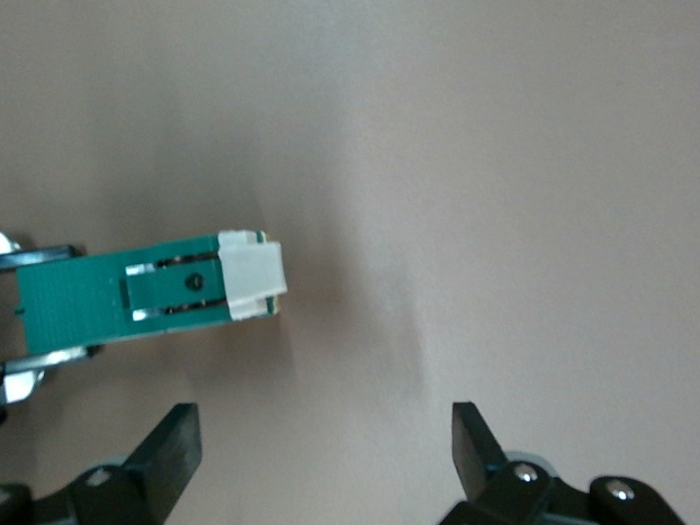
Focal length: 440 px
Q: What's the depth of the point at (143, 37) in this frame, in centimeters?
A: 24.5
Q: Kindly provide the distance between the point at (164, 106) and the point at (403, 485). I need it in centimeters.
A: 25.3
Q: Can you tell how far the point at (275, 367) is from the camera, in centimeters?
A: 24.3
